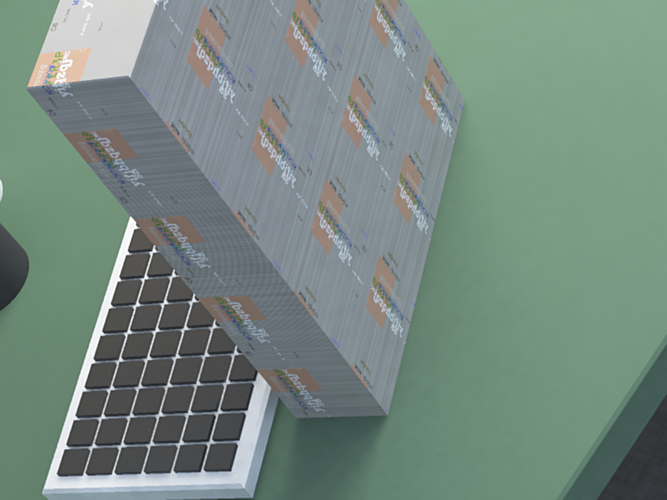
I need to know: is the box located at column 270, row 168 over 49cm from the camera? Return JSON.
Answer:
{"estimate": true}
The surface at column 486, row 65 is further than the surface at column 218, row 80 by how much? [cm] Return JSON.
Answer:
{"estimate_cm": 26.0}
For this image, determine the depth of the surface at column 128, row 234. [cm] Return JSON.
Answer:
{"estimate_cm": 134.4}
